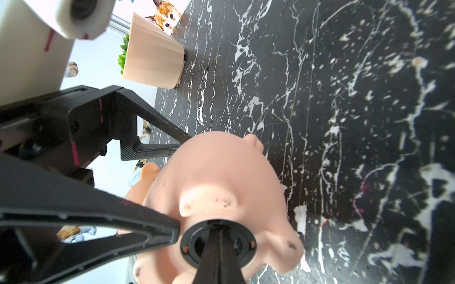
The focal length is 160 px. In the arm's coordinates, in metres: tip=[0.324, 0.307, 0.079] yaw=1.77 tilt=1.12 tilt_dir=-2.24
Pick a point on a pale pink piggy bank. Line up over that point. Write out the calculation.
Pale pink piggy bank: at (217, 179)
Spot straight below the gripper: (221, 234)
Error right in the picture: about 0.020 m (as if seen from straight overhead; perspective puts the point's pixel left of the landing spot)
Error up in the picture: about 0.029 m
Picture right, in the arm's axes = (cos(yaw), sin(yaw)) = (cos(1.77), sin(1.77)) = (-0.198, 0.980)
Picture up, in the arm's axes = (-sin(yaw), cos(yaw)) = (-0.980, -0.198)
Move = error right * picture right + error up * picture up = 0.020 * (-0.198, 0.980) + 0.029 * (-0.980, -0.198) = (-0.032, 0.014) m
Target = tip + move = (0.324, 0.307) + (-0.032, 0.014) = (0.292, 0.321) m
Distance to move = sqrt((-0.032)^2 + 0.014^2) = 0.035 m
Lined up already (within 0.02 m)? 0.035 >= 0.02, so no
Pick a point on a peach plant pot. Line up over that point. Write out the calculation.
Peach plant pot: at (154, 62)
Spot straight below the gripper: (221, 234)
Error right in the picture: about -0.230 m
Error up in the picture: about 0.279 m
Picture right, in the arm's axes = (cos(yaw), sin(yaw)) = (cos(1.77), sin(1.77)) = (-0.198, 0.980)
Picture up, in the arm's axes = (-sin(yaw), cos(yaw)) = (-0.980, -0.198)
Move = error right * picture right + error up * picture up = -0.230 * (-0.198, 0.980) + 0.279 * (-0.980, -0.198) = (-0.228, -0.281) m
Target = tip + move = (0.324, 0.307) + (-0.228, -0.281) = (0.096, 0.026) m
Distance to move = sqrt((-0.228)^2 + (-0.281)^2) = 0.362 m
Lined up already (within 0.02 m)? 0.362 >= 0.02, so no
